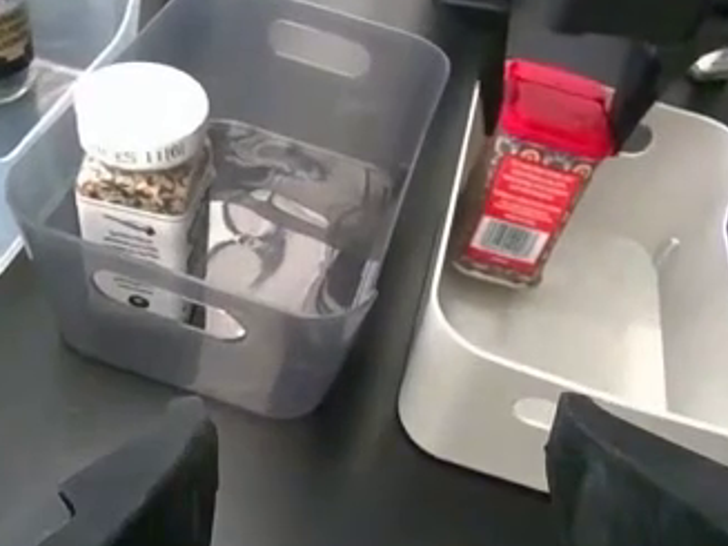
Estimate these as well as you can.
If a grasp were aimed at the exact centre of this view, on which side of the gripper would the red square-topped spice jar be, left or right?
Right.
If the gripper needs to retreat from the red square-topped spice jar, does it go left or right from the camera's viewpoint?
Left.
